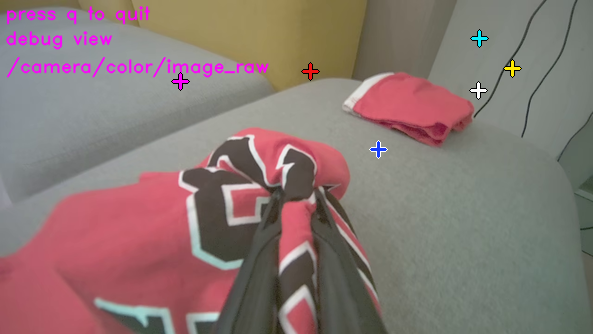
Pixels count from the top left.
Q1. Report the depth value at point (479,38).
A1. approx. 72.4 centimeters

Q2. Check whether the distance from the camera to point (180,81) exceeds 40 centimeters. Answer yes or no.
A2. yes

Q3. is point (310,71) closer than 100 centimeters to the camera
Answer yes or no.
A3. yes

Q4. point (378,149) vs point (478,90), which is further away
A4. point (478,90)

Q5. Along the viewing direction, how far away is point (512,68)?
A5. approx. 70.3 centimeters

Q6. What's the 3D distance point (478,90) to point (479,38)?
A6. approx. 17.4 centimeters

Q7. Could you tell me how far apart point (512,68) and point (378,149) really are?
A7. approx. 79.5 centimeters

